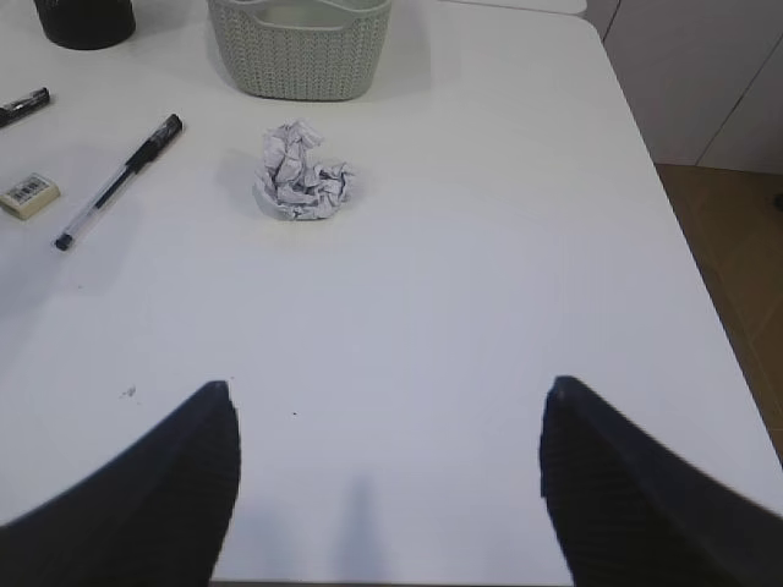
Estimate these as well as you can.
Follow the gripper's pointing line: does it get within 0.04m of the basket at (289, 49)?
No.
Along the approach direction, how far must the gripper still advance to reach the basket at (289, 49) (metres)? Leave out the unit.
0.412
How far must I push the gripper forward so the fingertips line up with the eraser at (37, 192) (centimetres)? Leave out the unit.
31.1
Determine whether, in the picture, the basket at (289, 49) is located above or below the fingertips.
Above.
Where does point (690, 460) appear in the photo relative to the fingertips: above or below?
Below.
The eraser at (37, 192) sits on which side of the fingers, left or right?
left
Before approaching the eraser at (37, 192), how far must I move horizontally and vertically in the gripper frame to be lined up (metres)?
0.237 left, then 0.051 down
